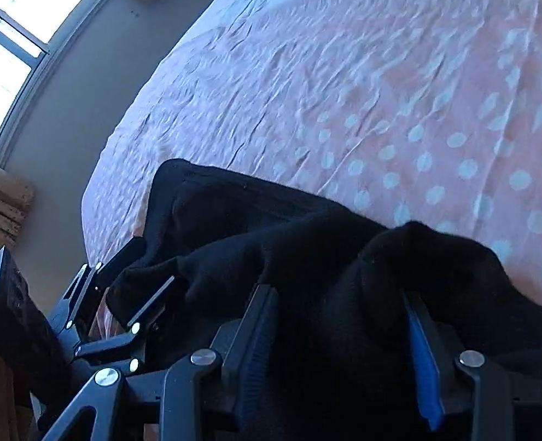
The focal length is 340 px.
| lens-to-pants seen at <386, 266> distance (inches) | 4.3 |
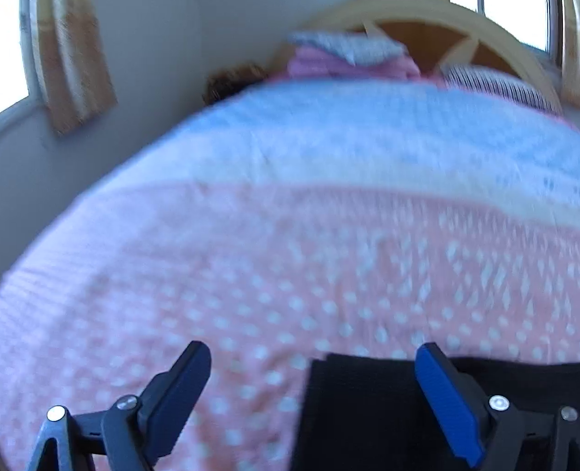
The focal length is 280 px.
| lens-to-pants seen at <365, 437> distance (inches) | 4.1 |
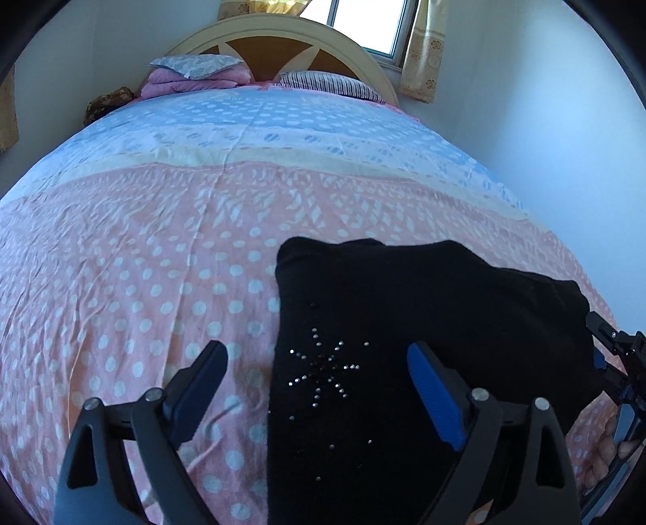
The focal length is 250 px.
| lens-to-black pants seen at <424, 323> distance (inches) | 4.3 |
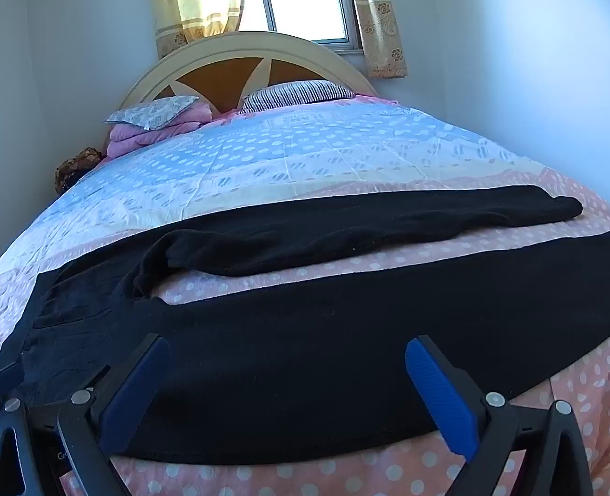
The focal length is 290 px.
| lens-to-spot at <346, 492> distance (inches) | 4.5 |
